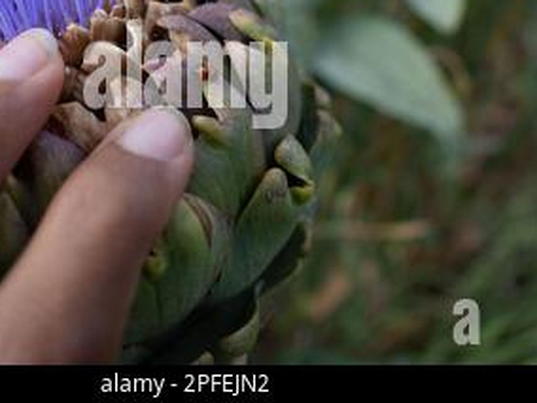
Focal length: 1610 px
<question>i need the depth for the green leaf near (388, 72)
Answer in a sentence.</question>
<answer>The z-distance from the camera to the green leaf near (388, 72) is 499 mm.</answer>
